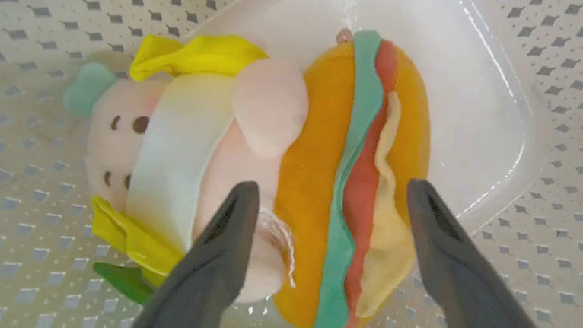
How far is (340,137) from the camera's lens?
144mm

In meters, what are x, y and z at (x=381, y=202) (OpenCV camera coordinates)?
(0.034, 0.015, 0.141)

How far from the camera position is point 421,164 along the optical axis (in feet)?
0.511

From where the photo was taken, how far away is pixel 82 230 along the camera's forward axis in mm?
188

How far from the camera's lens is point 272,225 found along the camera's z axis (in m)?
0.152

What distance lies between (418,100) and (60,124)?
0.555ft

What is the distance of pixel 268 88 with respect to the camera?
0.147 m

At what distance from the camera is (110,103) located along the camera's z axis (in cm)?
17.8

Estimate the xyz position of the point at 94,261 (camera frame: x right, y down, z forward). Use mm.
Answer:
(-91, 46, 184)

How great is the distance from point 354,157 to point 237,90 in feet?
0.172

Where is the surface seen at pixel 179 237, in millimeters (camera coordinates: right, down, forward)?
(-45, 30, 158)

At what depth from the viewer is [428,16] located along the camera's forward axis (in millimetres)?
210

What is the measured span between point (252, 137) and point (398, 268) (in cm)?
7.9

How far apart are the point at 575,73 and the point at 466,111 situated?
0.060 m

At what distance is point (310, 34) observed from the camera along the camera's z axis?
0.708 feet

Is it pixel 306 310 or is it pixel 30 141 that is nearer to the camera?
pixel 306 310

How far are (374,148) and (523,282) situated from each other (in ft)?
0.331

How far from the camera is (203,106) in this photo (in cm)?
15.7

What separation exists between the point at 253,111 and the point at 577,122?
0.556 ft

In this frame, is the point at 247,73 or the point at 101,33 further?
the point at 101,33

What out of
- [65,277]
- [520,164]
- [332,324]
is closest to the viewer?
[332,324]

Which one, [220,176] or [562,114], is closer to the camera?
[220,176]

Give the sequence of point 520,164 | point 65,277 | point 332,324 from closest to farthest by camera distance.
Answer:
point 332,324 < point 65,277 < point 520,164
